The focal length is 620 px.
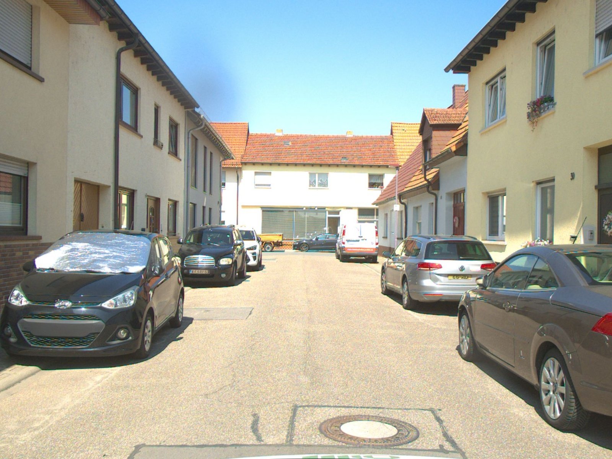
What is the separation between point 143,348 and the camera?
7383 mm

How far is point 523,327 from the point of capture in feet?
19.1

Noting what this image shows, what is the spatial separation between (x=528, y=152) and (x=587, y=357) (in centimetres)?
966

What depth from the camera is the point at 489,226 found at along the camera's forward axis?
16883mm

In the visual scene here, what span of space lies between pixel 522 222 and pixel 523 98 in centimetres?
265

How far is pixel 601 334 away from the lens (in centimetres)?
450

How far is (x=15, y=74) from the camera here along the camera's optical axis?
10362mm

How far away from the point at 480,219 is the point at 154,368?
12.1 metres

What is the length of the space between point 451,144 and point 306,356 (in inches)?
607

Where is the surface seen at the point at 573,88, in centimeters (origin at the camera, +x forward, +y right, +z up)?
(1127, 492, 247)

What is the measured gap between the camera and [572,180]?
11325mm

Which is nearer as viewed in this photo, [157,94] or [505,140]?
[505,140]

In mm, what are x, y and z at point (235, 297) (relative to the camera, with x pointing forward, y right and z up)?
(14264, -1628, -1496)

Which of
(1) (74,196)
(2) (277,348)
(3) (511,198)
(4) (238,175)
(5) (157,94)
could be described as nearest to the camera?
(2) (277,348)

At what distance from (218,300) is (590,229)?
7.74 metres

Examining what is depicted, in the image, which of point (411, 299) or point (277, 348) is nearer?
point (277, 348)

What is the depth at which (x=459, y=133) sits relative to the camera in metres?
21.2

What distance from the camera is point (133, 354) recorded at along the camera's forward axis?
7267mm

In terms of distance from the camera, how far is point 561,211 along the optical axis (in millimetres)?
11798

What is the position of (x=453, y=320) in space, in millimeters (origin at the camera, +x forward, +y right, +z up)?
(11223, 2684, -1585)

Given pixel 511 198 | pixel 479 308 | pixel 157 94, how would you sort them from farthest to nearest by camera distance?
pixel 157 94 > pixel 511 198 > pixel 479 308

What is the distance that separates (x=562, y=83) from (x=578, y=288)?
798cm

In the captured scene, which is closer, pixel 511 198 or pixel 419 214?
pixel 511 198
